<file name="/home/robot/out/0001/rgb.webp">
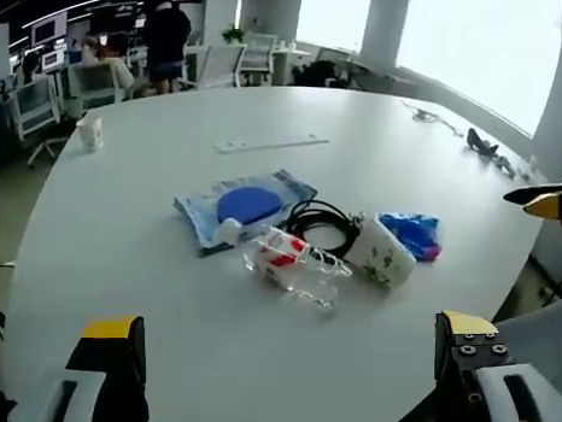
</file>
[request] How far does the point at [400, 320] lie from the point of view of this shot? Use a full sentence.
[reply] Measured from the camera, the point at [400, 320] is 285 mm away.
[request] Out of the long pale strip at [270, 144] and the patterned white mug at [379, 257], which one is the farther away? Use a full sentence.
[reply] As for the long pale strip at [270, 144] and the patterned white mug at [379, 257], the farther away is the long pale strip.
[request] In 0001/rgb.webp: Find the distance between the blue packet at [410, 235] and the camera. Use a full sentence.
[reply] Looking through the camera, the blue packet at [410, 235] is about 389 mm away.
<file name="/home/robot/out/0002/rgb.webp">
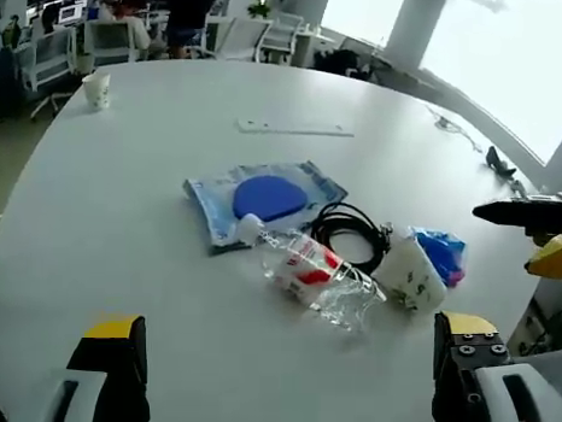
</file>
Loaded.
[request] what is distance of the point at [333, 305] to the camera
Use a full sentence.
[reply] The camera sees the point at [333, 305] at a depth of 245 mm.
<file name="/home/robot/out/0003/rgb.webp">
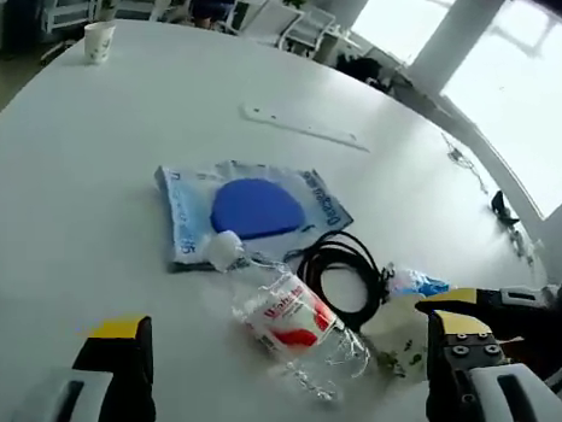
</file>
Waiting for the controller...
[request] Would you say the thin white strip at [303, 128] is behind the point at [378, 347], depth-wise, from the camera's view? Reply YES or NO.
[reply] YES
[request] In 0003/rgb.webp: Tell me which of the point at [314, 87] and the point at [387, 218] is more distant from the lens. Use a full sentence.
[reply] Checking the point at [314, 87] against the point at [387, 218], the farther from the camera turns out to be the point at [314, 87].
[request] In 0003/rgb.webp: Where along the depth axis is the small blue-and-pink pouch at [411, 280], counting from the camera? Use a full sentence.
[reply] Relative to the camera, the small blue-and-pink pouch at [411, 280] sits at a depth of 283 mm.
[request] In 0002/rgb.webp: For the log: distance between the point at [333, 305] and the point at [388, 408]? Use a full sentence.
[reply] The straight-line distance between the point at [333, 305] and the point at [388, 408] is 136 mm.
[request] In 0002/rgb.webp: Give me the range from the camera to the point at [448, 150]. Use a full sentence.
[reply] Looking through the camera, the point at [448, 150] is about 788 mm away.
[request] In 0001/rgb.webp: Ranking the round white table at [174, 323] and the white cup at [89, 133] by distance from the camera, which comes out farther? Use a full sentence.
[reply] Comparing how far the round white table at [174, 323] and the white cup at [89, 133] are from the camera, the farther is the white cup.
